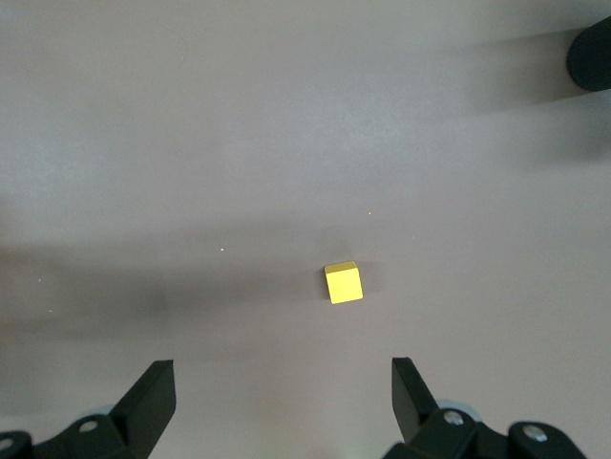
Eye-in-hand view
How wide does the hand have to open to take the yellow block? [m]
0.049 meters
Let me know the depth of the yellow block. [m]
0.564 meters
